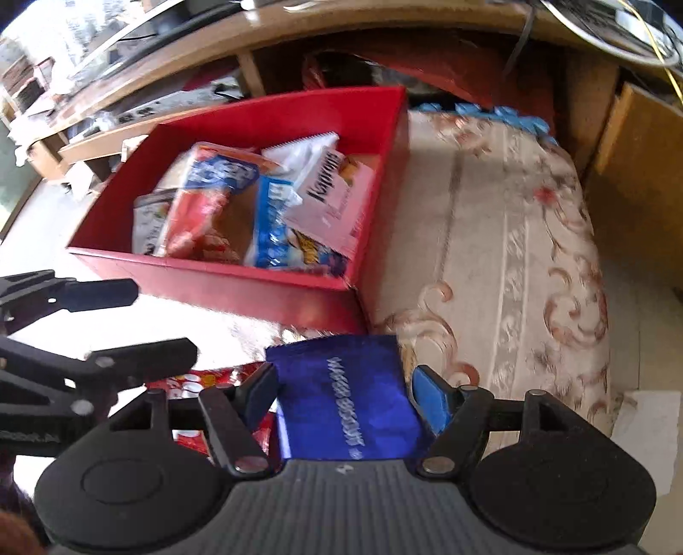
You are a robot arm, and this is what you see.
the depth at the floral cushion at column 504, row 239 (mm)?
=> The camera sees the floral cushion at column 504, row 239 at a depth of 204 mm.
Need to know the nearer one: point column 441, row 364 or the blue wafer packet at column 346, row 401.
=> Comparing point column 441, row 364 with the blue wafer packet at column 346, row 401, the nearer to the camera is the blue wafer packet at column 346, row 401.
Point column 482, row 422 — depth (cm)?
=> Point column 482, row 422 has a depth from the camera of 7.3 cm.
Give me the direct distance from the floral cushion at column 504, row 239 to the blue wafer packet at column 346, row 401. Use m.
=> The distance from the floral cushion at column 504, row 239 to the blue wafer packet at column 346, row 401 is 0.160 m.
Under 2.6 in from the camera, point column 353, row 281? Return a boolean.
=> false
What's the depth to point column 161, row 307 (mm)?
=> Measured from the camera, point column 161, row 307 is 240 mm away.
